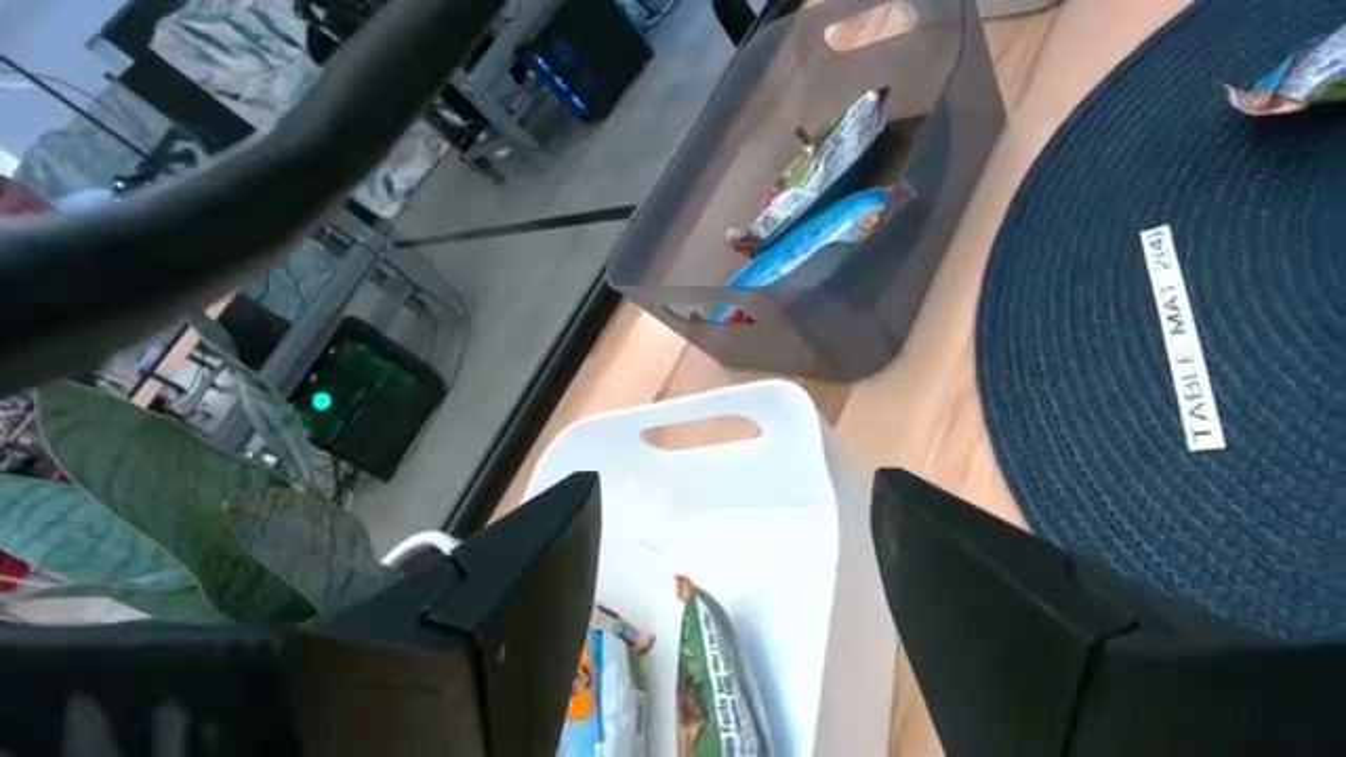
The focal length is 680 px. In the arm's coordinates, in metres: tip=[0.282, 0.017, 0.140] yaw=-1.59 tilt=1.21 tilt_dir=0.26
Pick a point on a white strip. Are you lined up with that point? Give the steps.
White strip: at (1193, 390)
Spot straight below the gripper: (1020, 749)
Error right in the image ≈ 0.089 m
Error up in the image ≈ 0.094 m
Image right, in the arm's axes = (cos(yaw), sin(yaw)) = (cos(-1.59), sin(-1.59)) = (-0.019, -1.000)
Image up, in the arm's axes = (-sin(yaw), cos(yaw)) = (1.000, -0.019)
Move = error right × image right + error up × image up = 0.089 × (-0.019, -1.000) + 0.094 × (1.000, -0.019) = (0.092, -0.091) m
New position = tip + move = (0.282, 0.017) + (0.092, -0.091) = (0.374, -0.074) m
Distance to move = √(0.092² + (-0.091)²) = 0.129 m
Lined up (within 0.02 m)? 0.129 ≥ 0.02, so no
